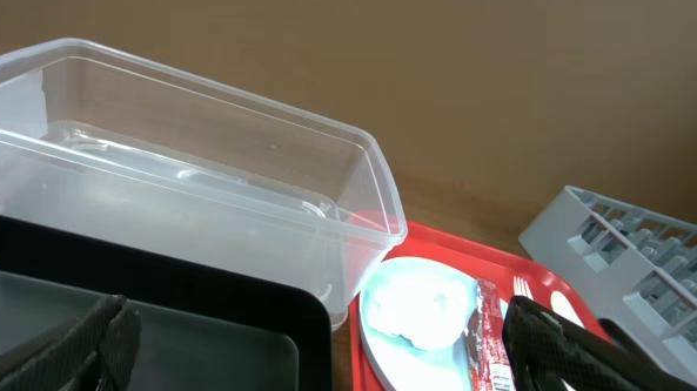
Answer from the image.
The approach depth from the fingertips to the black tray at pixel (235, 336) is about 5 in.
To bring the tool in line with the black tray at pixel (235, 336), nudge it left.
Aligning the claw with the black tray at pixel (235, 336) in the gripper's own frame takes 2 in left and 6 in down.
